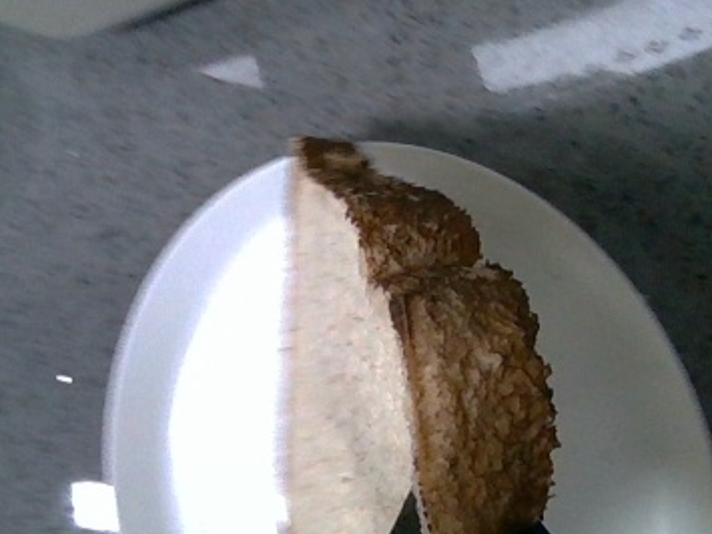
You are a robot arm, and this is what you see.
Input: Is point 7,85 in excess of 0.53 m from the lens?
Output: No
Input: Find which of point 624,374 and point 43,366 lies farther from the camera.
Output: Point 43,366
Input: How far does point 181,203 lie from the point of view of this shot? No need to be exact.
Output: 0.27 m
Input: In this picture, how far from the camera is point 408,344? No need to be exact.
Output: 0.08 m
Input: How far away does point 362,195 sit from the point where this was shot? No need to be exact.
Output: 0.11 m
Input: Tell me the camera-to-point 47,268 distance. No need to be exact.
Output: 0.31 m
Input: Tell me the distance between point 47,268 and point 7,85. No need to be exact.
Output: 0.08 m
